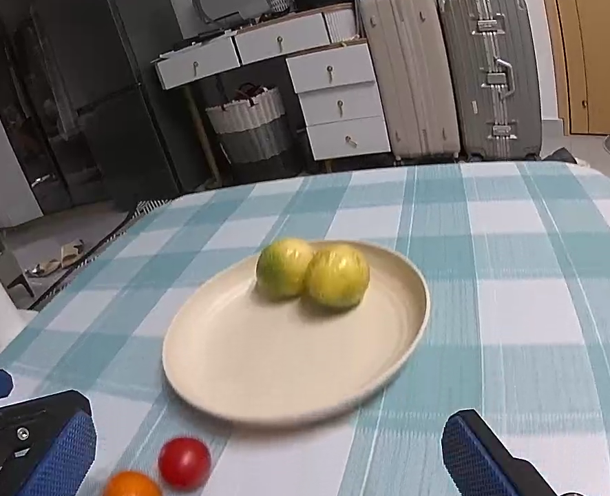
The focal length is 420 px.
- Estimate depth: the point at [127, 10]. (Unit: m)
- 2.09m
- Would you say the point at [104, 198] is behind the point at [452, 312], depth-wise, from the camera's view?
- yes
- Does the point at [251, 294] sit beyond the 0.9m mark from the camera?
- no
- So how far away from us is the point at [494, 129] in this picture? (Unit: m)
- 1.76m
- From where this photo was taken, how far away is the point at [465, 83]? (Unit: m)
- 1.71m
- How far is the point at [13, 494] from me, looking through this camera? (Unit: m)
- 0.06m
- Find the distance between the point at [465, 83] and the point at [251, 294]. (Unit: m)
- 1.73m
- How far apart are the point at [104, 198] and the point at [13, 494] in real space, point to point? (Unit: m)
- 3.08m
